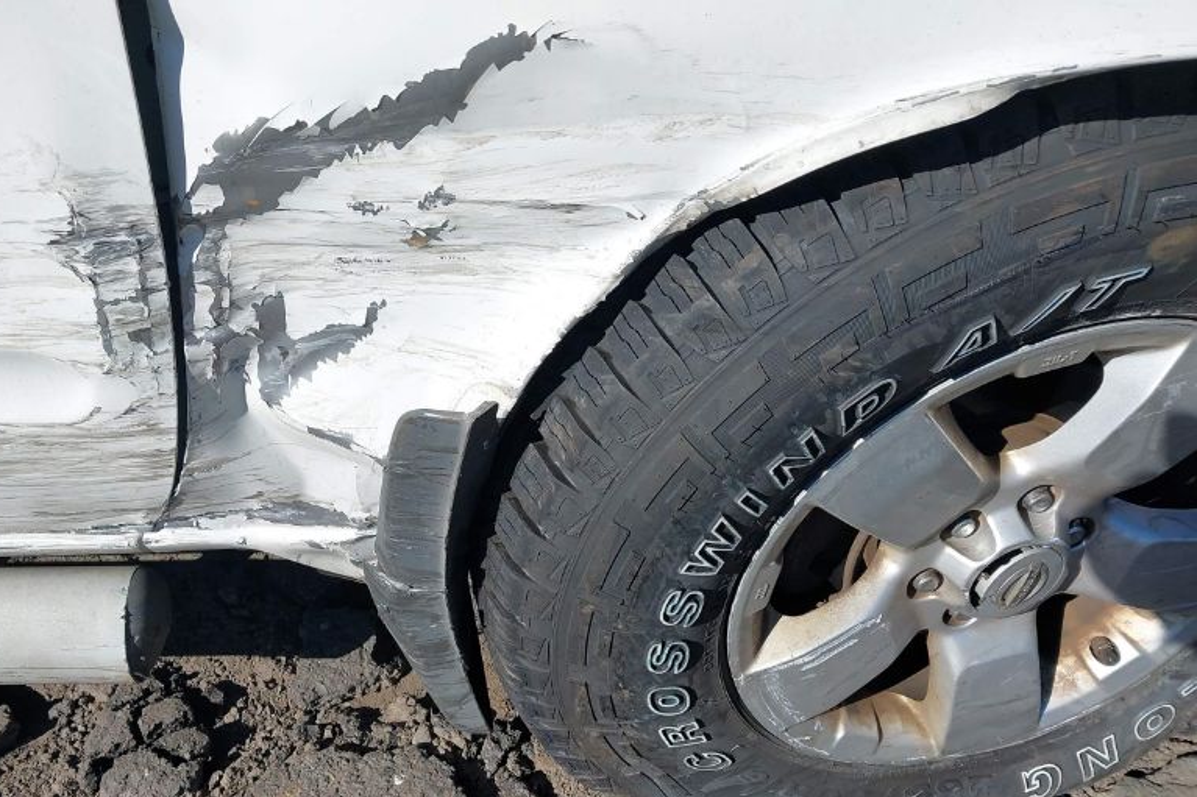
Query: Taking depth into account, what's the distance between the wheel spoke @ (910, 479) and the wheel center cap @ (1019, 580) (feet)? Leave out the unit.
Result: 0.5
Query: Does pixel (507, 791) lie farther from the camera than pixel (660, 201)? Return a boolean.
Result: True
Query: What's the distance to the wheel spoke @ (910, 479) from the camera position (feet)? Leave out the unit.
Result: 4.2
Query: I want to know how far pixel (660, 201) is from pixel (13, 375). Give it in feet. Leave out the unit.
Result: 1.5
